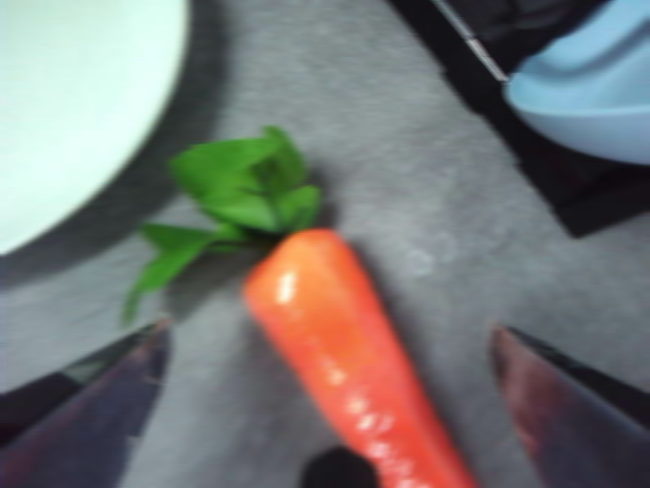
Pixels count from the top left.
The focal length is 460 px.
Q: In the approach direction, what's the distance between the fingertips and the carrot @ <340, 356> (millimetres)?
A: 6mm
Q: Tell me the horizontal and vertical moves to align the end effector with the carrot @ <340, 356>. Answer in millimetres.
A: right by 3mm / down by 13mm
